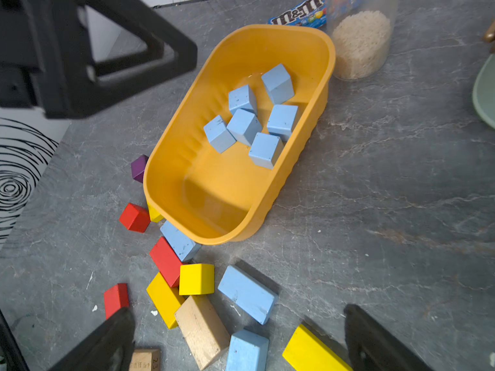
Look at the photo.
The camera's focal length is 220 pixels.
Please determine how far apart the brick at column 247, row 293 and the shorter block at column 247, row 357 are.
(A) 0.051 m
(B) 0.085 m
Answer: A
Please work out how wide the brick is.
(A) 0.098 m
(B) 0.172 m
(C) 0.056 m
(D) 0.032 m
Answer: D
From the camera, how far is the brick?
(A) 0.228 m
(B) 0.496 m
(C) 1.079 m
(D) 2.350 m
Answer: A
How long is the brick please?
(A) 0.037 m
(B) 0.060 m
(C) 0.022 m
(D) 0.099 m
Answer: B
